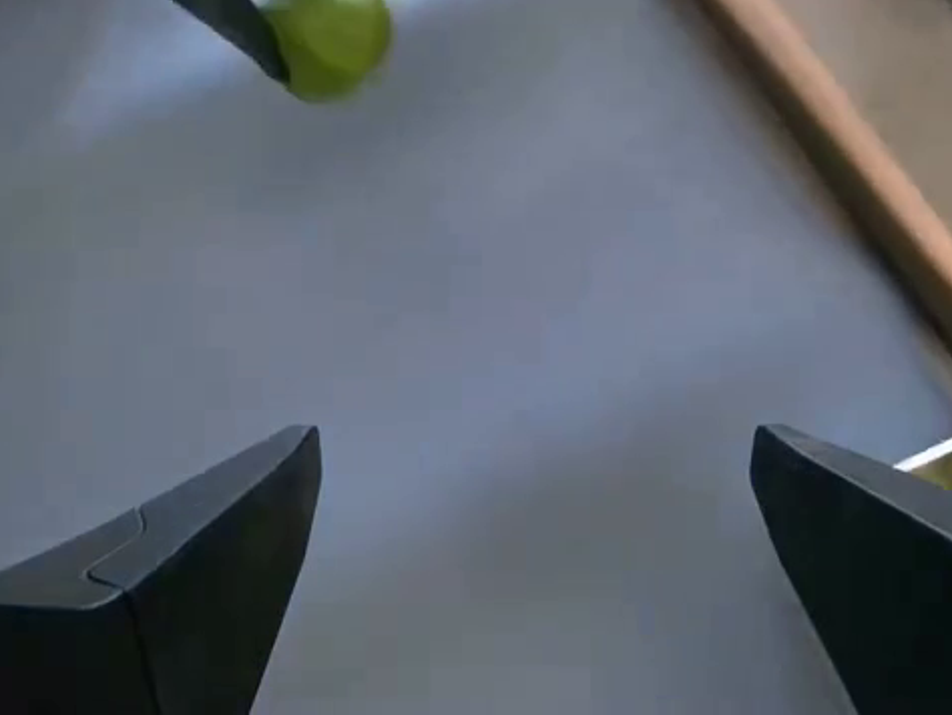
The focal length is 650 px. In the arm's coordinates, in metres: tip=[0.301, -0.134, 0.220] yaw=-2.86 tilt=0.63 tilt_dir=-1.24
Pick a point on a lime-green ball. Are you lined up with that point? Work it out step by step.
Lime-green ball: pixel (330, 25)
Where the gripper would land if lowered vertically: (534, 513)
Error right in the image ~ -0.072 m
Error up in the image ~ 0.162 m
Image right, in the arm's axes = (cos(yaw), sin(yaw)) = (cos(-2.86), sin(-2.86)) = (-0.961, -0.278)
Image up, in the arm's axes = (-sin(yaw), cos(yaw)) = (0.278, -0.961)
Move = error right * image right + error up * image up = -0.072 * (-0.961, -0.278) + 0.162 * (0.278, -0.961) = (0.114, -0.136) m
New position = tip + move = (0.301, -0.134) + (0.114, -0.136) = (0.415, -0.270) m
Length of the move = sqrt(0.114**2 + (-0.136)**2) = 0.177 m
Lined up (within 0.02 m)? 0.177 >= 0.02, so no
